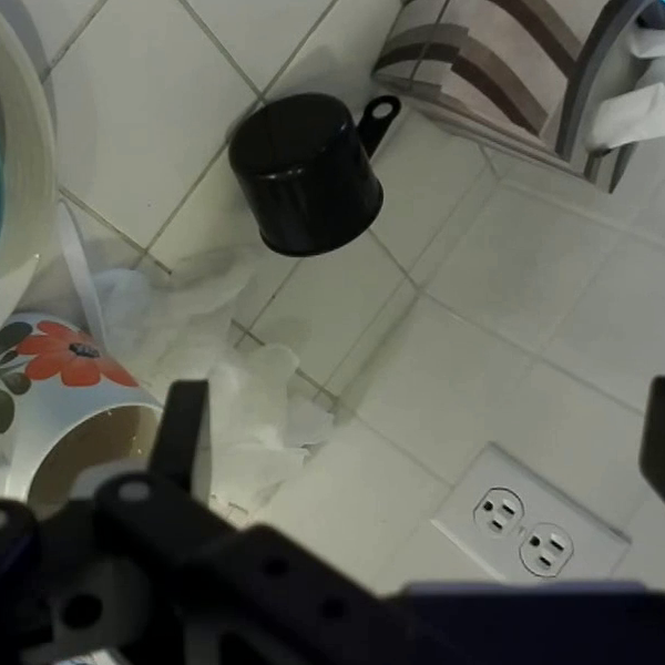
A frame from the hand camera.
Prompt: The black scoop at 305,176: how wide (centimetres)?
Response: 8.2 centimetres

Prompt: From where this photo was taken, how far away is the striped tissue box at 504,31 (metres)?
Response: 0.454 metres

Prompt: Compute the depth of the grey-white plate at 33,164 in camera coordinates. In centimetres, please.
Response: 39.6 centimetres

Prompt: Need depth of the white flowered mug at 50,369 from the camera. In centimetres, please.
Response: 38.3 centimetres

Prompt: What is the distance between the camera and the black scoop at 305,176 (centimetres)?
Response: 43.0 centimetres

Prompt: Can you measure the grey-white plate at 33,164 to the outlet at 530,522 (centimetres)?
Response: 38.4 centimetres

